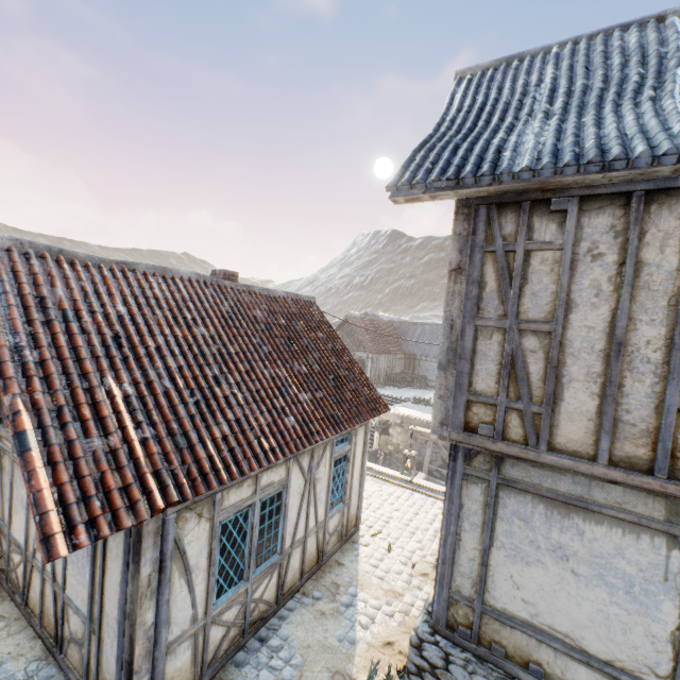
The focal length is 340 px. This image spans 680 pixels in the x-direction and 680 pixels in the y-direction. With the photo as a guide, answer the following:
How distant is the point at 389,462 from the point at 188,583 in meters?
16.5

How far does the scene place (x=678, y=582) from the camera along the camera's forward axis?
3619 millimetres

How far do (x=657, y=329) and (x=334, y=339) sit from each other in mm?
7574

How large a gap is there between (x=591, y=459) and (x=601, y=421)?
0.42 meters

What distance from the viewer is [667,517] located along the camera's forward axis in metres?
3.66

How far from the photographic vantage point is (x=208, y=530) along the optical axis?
4648 mm

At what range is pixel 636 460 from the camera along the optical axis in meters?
3.35

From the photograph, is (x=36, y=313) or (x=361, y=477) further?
(x=361, y=477)

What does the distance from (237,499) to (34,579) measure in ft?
12.4

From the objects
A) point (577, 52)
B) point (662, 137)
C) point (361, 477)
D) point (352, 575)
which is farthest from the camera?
point (361, 477)

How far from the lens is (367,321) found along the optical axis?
32.5 m

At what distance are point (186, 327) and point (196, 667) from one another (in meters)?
5.04

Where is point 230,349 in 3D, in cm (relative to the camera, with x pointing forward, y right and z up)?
(652, -211, -17)

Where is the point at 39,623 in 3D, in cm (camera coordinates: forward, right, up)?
(530, -468, -441)

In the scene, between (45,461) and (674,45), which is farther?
(674,45)

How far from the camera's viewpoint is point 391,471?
1232 centimetres

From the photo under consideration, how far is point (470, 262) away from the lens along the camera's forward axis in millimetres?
4117

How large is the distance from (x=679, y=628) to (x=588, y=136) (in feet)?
17.2

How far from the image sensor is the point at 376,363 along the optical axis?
30000mm

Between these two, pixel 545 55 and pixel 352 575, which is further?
pixel 352 575

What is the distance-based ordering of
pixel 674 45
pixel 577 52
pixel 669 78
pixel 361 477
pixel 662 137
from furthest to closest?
pixel 361 477, pixel 577 52, pixel 674 45, pixel 669 78, pixel 662 137

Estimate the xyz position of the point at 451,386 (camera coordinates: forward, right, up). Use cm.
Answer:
(430, 141, -59)

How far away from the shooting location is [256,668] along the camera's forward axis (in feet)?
16.9
